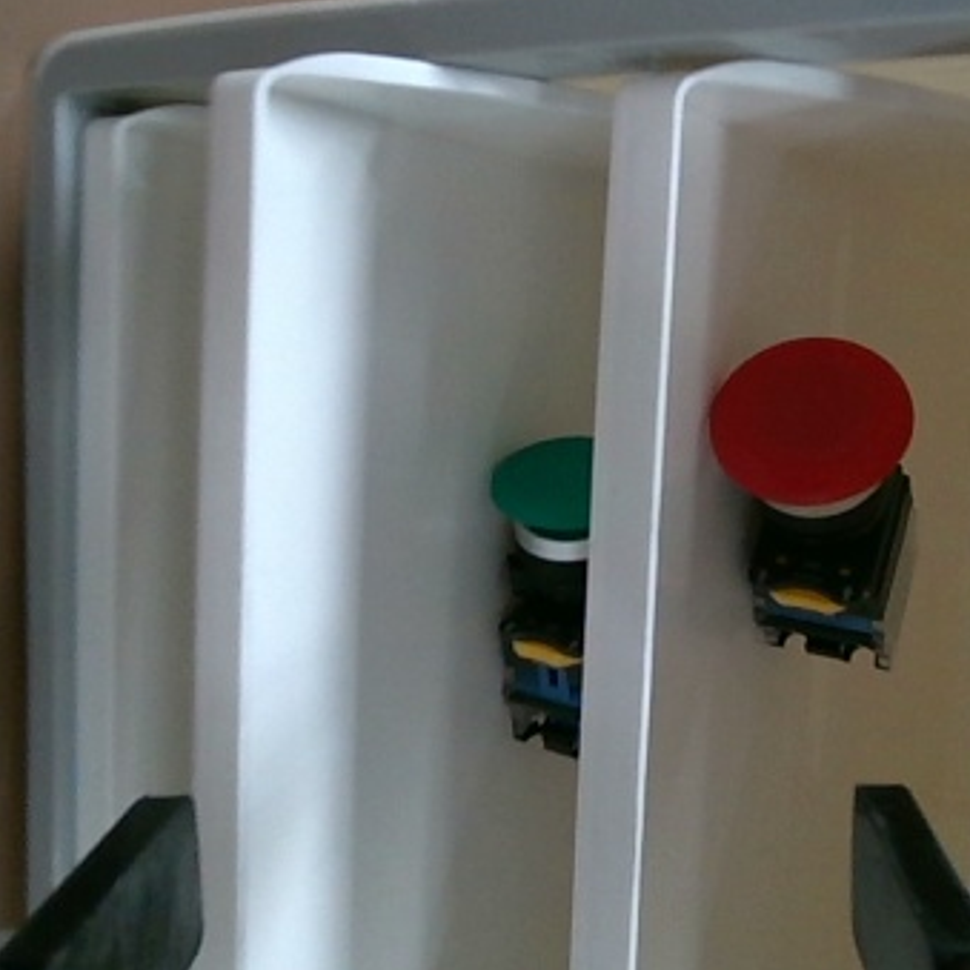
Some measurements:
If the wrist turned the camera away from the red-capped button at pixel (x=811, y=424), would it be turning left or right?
Left.
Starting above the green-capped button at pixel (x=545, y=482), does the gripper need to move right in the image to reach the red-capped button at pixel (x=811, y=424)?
Yes.
